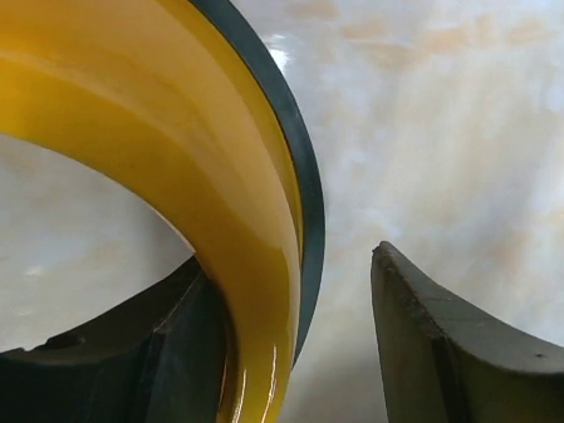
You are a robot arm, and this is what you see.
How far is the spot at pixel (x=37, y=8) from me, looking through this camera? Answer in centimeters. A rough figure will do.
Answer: Around 8 cm.
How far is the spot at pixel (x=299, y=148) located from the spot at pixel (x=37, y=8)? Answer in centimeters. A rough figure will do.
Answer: About 8 cm, straight-line.
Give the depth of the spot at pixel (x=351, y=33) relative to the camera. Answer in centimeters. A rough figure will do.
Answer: Depth: 14 cm.
